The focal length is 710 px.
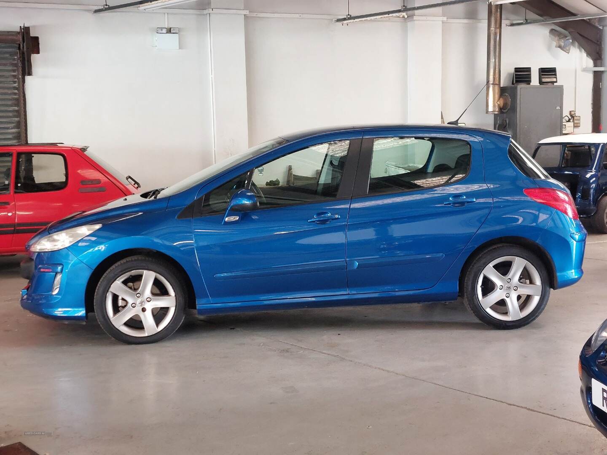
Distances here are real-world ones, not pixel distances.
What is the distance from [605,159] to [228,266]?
22.7ft

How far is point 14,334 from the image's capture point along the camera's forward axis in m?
5.15

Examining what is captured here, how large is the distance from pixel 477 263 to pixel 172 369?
221cm

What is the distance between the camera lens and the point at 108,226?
15.3ft

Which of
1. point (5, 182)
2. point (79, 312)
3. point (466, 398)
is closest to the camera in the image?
point (466, 398)

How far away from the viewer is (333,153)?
494 cm

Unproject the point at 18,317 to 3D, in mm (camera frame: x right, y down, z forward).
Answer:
(-2278, 719, 5633)

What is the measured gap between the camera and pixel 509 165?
5.01 metres

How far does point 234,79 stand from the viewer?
11.8 metres

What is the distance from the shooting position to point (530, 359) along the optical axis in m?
4.39

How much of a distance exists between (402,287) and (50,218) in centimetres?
402

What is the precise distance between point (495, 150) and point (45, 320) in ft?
11.9

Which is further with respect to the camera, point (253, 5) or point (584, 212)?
point (253, 5)

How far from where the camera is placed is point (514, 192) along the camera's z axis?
4953 millimetres

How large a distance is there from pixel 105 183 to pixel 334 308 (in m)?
3.05

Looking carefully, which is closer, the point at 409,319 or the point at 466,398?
the point at 466,398

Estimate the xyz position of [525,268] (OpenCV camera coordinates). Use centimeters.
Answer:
(158, 30, 504)

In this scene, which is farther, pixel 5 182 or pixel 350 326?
pixel 5 182

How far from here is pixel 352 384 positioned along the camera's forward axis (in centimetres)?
398

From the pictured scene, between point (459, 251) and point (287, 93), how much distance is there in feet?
26.9

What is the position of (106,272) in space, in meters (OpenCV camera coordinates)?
(-1.30, 0.30, 4.66)

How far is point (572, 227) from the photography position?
16.5 ft

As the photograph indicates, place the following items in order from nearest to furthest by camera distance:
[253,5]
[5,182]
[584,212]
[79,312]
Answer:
[79,312]
[5,182]
[584,212]
[253,5]
